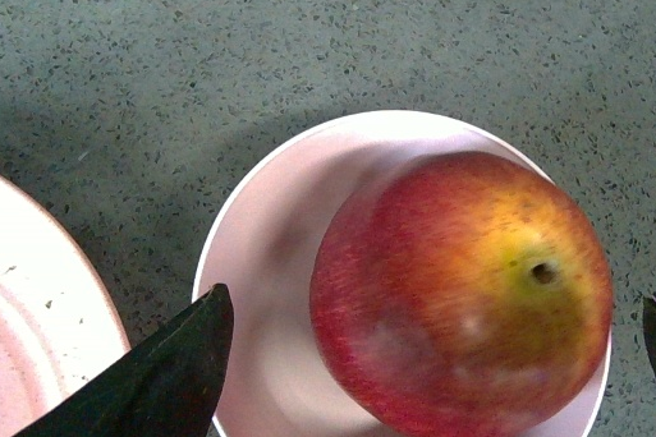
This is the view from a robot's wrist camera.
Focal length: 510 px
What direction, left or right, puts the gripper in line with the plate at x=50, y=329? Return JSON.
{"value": "left"}

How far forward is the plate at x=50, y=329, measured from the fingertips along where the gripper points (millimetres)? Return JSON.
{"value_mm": 37}

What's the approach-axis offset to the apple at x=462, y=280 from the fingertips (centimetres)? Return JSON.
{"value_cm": 0.8}

